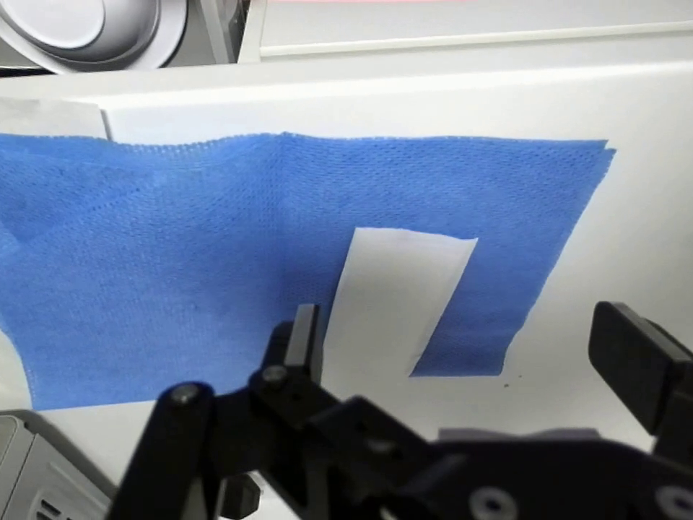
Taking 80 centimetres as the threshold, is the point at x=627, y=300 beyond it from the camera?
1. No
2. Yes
1
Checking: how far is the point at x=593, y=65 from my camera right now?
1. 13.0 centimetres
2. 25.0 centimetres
2
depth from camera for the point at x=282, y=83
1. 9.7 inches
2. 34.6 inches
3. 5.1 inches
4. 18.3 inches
1
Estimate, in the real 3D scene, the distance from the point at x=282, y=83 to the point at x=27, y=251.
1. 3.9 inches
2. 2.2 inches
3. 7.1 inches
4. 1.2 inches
3
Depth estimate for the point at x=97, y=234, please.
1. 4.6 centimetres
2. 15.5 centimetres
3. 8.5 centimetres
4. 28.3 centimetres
4
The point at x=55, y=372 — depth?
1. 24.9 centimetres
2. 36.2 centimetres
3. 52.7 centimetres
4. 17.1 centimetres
2
